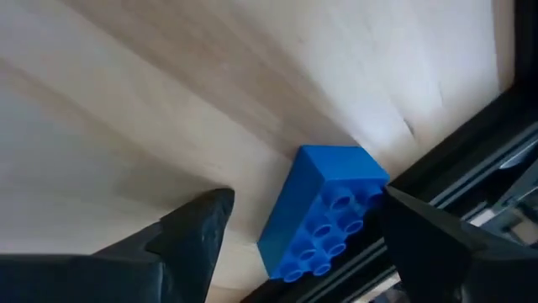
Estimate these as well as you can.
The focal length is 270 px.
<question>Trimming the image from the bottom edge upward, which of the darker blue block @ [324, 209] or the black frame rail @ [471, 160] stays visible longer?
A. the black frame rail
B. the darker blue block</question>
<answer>A</answer>
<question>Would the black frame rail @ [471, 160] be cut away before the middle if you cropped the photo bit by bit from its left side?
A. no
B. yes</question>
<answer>A</answer>
